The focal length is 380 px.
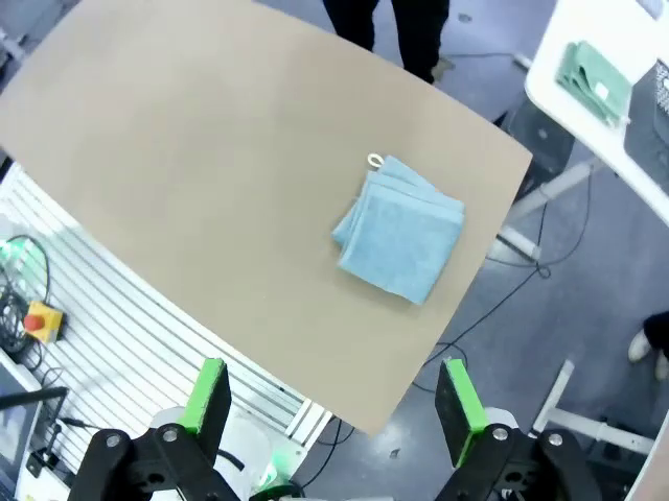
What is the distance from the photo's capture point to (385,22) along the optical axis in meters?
1.712

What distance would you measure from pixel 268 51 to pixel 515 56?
1.671 meters

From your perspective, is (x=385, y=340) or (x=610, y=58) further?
(x=610, y=58)

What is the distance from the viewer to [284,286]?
59.5cm

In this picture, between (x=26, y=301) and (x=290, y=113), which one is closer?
(x=290, y=113)

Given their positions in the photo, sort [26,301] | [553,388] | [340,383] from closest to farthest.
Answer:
1. [340,383]
2. [26,301]
3. [553,388]

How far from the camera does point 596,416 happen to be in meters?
1.423

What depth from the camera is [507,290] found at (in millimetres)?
1516

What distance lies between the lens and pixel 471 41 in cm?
171.8

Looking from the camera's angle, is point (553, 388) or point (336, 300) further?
point (553, 388)

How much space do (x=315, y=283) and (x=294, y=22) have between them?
545mm

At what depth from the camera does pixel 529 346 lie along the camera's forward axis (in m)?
1.478

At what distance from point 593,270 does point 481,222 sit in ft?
4.434

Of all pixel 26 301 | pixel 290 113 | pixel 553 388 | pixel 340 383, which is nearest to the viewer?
pixel 340 383

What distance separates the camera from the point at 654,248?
1561mm

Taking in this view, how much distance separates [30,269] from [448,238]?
36.90 inches

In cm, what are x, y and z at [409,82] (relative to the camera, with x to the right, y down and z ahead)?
(14.1, -33.9, 66.6)

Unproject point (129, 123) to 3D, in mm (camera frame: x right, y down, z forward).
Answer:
(-405, -265, 632)

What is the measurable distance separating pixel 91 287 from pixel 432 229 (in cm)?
71.4

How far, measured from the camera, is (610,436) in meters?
0.860

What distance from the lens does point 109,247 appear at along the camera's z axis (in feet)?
1.942

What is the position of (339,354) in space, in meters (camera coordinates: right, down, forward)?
(0.005, 0.150, 0.582)

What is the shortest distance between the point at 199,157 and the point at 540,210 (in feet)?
5.032
